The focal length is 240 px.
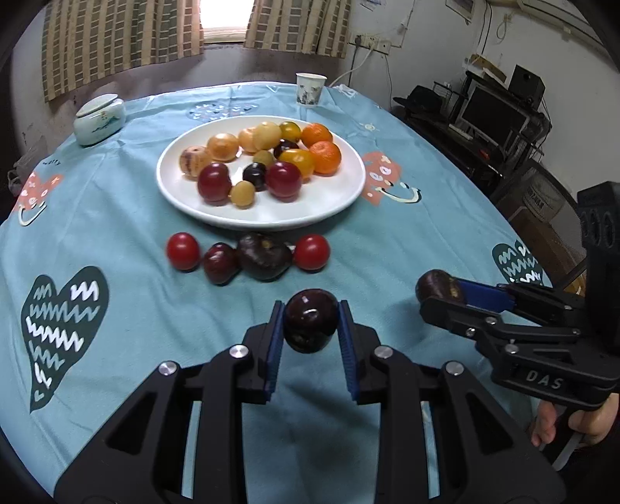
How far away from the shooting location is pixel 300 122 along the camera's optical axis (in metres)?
0.35

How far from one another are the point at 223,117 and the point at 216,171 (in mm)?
289

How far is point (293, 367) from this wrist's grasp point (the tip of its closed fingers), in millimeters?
56

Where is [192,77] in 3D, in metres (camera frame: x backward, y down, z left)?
(-0.807, -0.789, 0.548)

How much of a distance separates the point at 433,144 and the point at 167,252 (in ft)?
3.92

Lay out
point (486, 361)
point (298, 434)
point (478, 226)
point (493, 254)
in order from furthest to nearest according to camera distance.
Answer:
point (478, 226) → point (493, 254) → point (486, 361) → point (298, 434)

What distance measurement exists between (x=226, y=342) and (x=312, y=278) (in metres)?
0.09

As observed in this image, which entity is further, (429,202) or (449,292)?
(429,202)

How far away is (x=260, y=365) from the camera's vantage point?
0.07 meters

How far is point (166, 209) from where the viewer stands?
0.740 feet

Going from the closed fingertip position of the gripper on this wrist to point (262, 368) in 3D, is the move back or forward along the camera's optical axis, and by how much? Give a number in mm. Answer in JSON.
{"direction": "back", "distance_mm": 58}

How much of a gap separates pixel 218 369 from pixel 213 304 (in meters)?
0.12

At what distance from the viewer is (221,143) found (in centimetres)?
27.0

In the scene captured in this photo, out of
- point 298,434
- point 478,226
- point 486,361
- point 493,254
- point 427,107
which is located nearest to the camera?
point 298,434

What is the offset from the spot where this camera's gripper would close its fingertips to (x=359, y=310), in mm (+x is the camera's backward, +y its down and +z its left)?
(-61, 19, -41)

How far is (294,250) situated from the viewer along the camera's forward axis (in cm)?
20.2

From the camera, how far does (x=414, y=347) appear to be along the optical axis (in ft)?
0.57

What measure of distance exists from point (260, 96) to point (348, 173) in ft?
1.32

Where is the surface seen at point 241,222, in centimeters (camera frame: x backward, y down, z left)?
(-18.8, -1.9, 5.5)

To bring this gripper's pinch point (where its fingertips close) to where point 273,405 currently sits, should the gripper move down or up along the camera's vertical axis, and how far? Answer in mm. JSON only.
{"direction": "down", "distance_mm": 70}

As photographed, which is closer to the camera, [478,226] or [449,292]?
[449,292]

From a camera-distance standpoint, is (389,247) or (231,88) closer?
(389,247)

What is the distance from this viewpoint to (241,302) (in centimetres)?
17.8

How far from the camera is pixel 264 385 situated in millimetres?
66

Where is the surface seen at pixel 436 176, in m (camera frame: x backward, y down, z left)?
(-0.363, -0.121, -0.222)

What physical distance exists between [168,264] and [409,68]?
153.7 cm

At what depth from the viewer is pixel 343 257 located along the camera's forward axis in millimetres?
227
